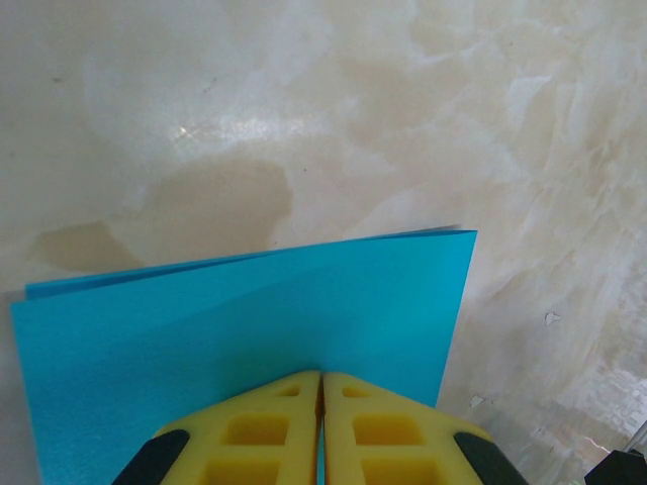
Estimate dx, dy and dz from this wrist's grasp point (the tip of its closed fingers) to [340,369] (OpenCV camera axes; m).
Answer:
(0.005, -0.005, 0.002)

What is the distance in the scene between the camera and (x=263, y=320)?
0.078 meters

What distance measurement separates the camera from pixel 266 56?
0.209ft

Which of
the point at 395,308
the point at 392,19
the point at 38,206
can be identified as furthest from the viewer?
the point at 395,308

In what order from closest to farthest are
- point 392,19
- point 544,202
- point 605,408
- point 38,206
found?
point 38,206
point 392,19
point 544,202
point 605,408

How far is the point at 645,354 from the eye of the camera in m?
0.305

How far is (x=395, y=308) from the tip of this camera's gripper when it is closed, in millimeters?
27

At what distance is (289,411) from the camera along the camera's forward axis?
7.2 centimetres

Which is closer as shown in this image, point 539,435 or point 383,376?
point 383,376

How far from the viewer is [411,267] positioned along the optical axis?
3.90 inches

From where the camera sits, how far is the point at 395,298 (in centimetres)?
9.9

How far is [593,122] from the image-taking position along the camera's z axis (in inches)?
5.47

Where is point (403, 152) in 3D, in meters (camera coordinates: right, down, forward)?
(0.019, -0.021, 0.088)

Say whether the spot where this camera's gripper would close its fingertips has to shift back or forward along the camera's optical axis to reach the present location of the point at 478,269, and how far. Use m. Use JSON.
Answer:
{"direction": "forward", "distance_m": 0.028}

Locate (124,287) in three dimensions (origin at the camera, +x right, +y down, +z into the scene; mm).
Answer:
(-30, 6, 61)

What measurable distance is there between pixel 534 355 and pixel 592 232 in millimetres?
58

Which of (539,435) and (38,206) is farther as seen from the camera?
(539,435)

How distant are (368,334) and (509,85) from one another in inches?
2.93

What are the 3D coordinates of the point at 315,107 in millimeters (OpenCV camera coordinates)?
(0, -25, 72)

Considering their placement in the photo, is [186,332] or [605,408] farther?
[605,408]

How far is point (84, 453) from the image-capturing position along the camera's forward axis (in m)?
0.065

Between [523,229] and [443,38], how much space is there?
73 mm

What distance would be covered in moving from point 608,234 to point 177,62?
19.8 cm

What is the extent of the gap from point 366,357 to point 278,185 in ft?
0.170

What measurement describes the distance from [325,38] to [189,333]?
0.057 meters

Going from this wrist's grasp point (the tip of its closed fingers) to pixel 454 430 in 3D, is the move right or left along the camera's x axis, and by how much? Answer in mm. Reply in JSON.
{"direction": "right", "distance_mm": 22}

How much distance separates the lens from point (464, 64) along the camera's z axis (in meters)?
0.091
